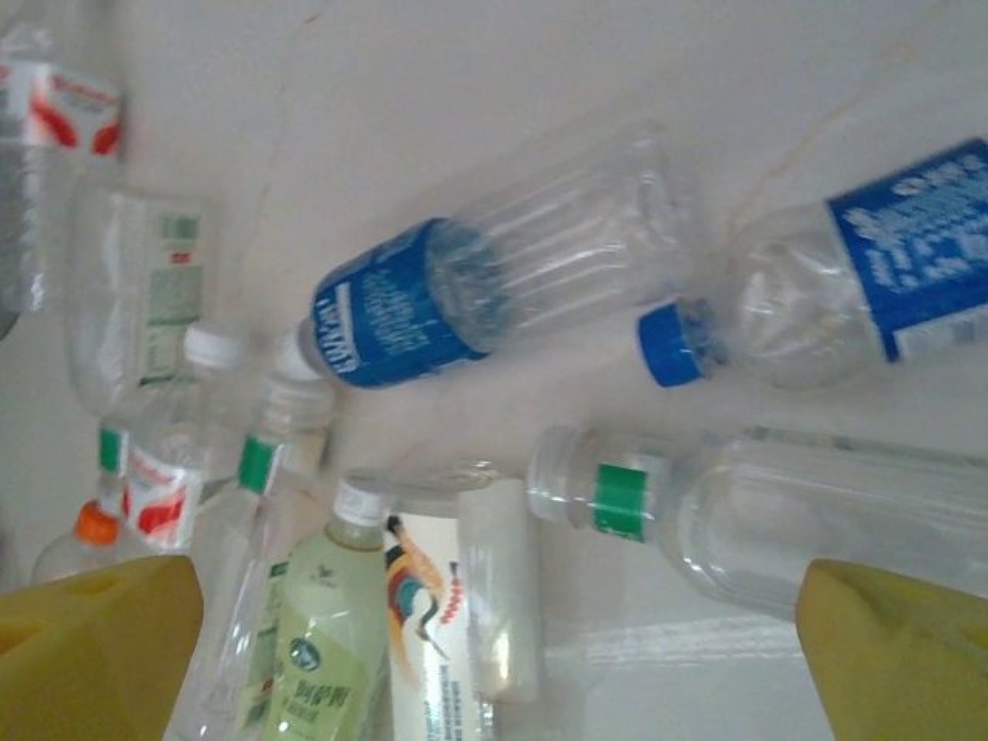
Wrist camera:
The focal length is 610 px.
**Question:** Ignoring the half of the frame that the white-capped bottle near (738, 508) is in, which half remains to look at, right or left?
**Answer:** left

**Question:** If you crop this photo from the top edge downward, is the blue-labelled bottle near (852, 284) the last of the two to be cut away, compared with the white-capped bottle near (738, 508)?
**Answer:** no

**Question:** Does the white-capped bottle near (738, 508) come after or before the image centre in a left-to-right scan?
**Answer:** after

